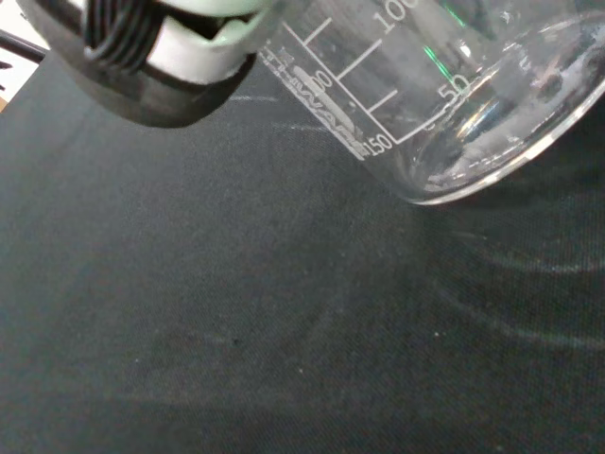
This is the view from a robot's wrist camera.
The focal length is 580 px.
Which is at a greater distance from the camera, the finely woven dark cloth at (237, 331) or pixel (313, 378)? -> finely woven dark cloth at (237, 331)
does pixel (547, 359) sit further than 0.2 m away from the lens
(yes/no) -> No
